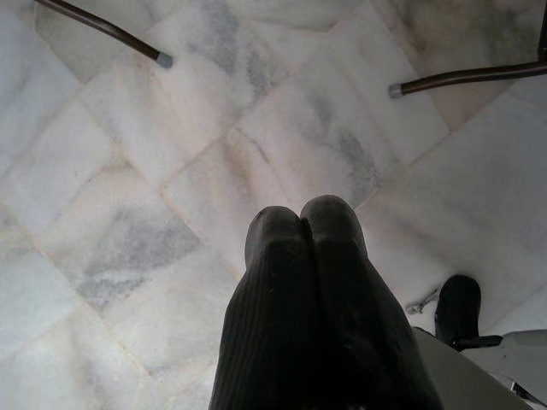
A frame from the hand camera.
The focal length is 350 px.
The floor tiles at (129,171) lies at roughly 697 mm from the camera.
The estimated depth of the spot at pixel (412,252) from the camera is 649 mm.
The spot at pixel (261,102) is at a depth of 690 mm.
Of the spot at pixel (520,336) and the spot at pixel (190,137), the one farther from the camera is the spot at pixel (190,137).
